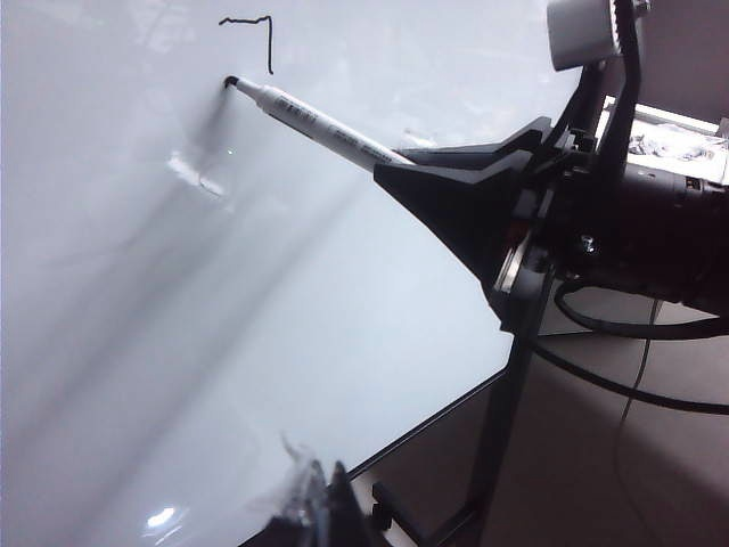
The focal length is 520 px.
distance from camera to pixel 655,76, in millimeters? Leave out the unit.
1506
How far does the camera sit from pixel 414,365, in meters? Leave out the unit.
0.559
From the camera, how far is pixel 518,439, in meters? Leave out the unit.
1.485
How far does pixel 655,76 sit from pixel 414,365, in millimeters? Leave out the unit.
1395
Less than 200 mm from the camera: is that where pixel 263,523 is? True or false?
false
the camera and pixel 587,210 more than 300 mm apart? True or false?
false
